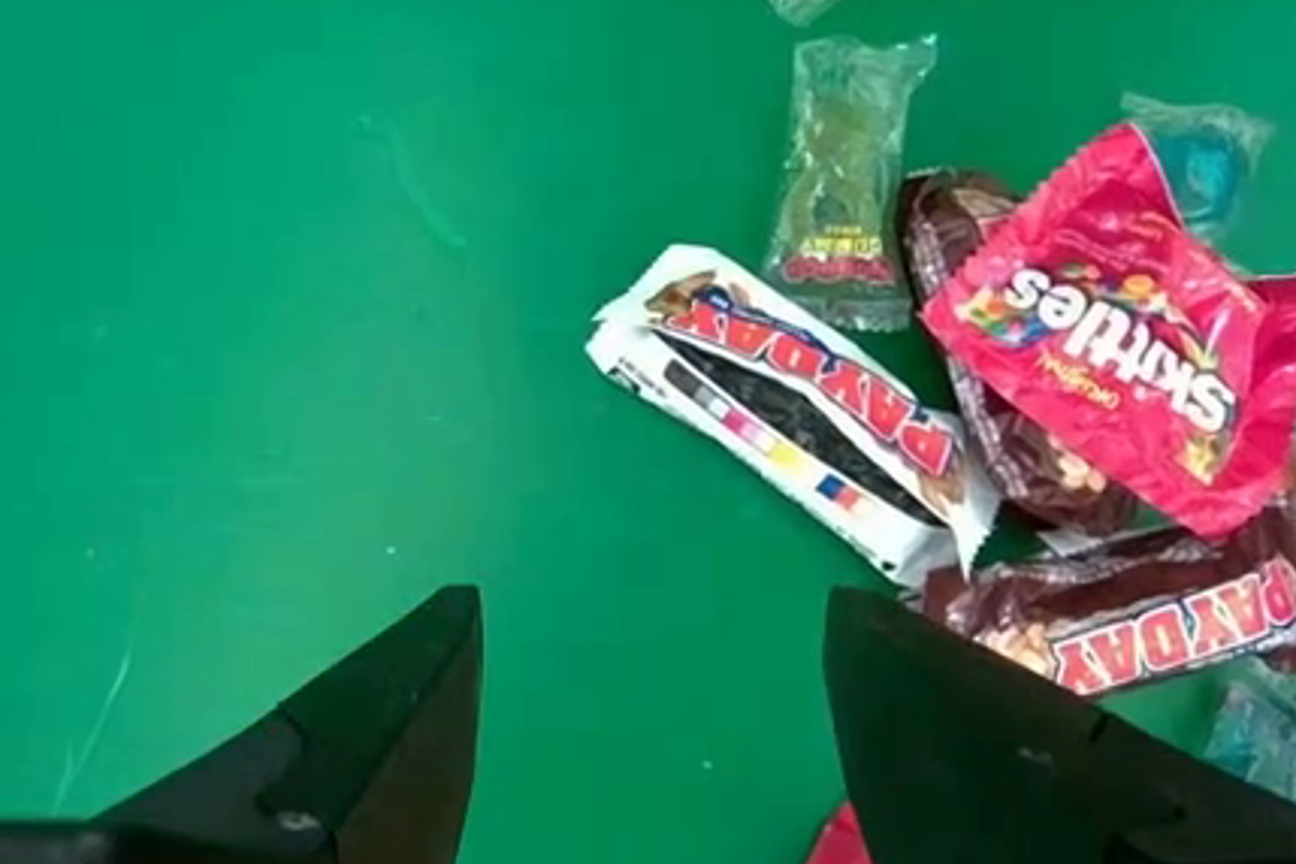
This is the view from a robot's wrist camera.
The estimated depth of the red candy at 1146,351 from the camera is 0.212 m.
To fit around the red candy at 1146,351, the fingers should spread 0.052 m.
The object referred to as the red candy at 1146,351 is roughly 0.077 m long.
